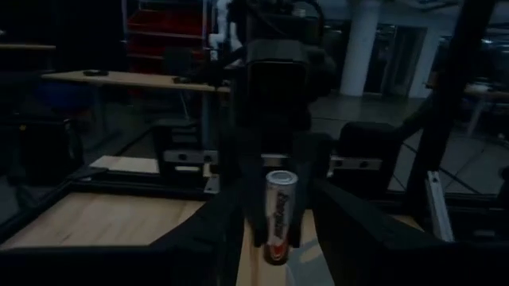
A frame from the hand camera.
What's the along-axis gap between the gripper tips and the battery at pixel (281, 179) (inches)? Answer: 0.4 in.
